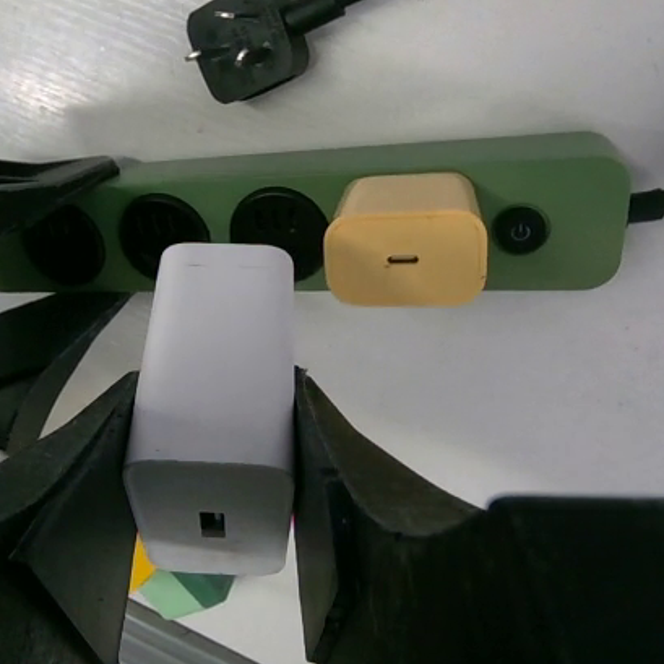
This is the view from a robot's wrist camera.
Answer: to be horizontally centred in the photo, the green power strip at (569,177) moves left.
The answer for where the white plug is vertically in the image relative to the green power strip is down.
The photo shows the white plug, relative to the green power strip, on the left.
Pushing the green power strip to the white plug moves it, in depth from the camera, closer
